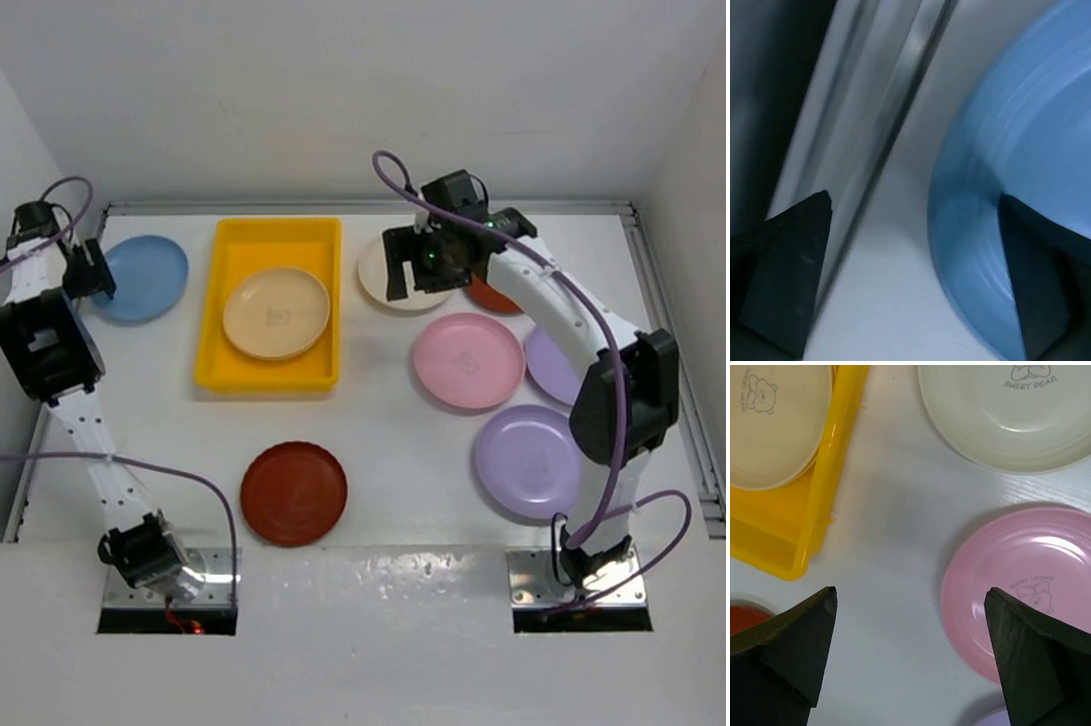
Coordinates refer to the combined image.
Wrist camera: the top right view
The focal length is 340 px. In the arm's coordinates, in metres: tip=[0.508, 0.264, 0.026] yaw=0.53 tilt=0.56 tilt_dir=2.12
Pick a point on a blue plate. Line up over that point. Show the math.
Blue plate: at (1084, 125)
Spot straight below the gripper: (916, 197)
Offset right in the picture ≈ 0.069 m
Offset up in the picture ≈ 0.035 m
Picture right, in the arm's axes = (cos(yaw), sin(yaw)) = (cos(0.53), sin(0.53)) = (0.863, 0.506)
Picture up, in the arm's axes = (-sin(yaw), cos(yaw)) = (-0.506, 0.863)
Move = offset right × picture right + offset up × picture up = 0.069 × (0.863, 0.506) + 0.035 × (-0.506, 0.863) = (0.042, 0.065) m
Goal = tip + move = (0.508, 0.264) + (0.042, 0.065) = (0.550, 0.329) m
Distance to move = √(0.042² + 0.065²) = 0.077 m
Lined up before the move (within 0.02 m)? 0.077 ≥ 0.02, so no
